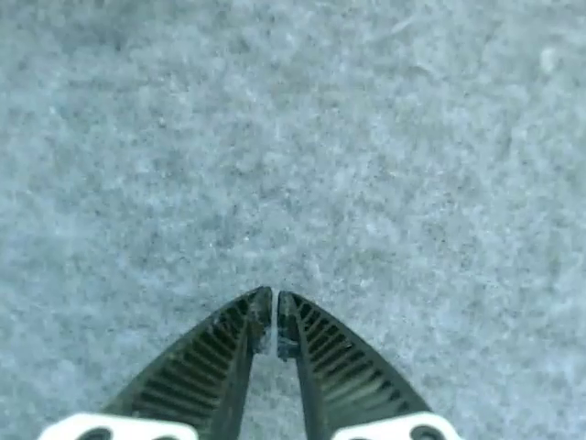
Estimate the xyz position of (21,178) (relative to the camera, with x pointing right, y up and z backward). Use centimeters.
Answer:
(-9.6, 1.4, -14.1)

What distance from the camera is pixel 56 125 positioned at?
144 mm

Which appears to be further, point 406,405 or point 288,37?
point 288,37

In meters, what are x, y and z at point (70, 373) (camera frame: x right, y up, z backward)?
(-0.074, -0.049, -0.132)

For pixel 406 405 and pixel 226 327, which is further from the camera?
pixel 226 327

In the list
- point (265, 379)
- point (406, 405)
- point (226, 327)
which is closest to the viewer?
point (406, 405)

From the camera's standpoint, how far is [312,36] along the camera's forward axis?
0.492 feet

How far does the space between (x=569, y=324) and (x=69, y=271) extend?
0.166m

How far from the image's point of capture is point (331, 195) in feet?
0.464

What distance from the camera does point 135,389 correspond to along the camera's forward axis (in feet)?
0.272

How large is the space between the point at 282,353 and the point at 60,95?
11.8 cm

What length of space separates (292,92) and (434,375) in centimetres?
10.7

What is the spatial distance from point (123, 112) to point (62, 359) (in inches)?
3.33

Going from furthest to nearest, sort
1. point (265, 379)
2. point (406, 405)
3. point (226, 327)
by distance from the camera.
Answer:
point (265, 379) > point (226, 327) > point (406, 405)

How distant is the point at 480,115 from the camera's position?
0.147 meters

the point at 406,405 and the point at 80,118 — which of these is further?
the point at 80,118

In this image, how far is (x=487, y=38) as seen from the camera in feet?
0.495

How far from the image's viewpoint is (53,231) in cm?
13.8

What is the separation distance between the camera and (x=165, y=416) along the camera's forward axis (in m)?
0.078

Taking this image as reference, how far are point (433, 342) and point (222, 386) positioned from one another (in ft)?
0.254

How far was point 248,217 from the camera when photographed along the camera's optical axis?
140mm

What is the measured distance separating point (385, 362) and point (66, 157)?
12.4 cm

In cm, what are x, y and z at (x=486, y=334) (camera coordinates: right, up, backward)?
(6.0, -3.7, -13.6)
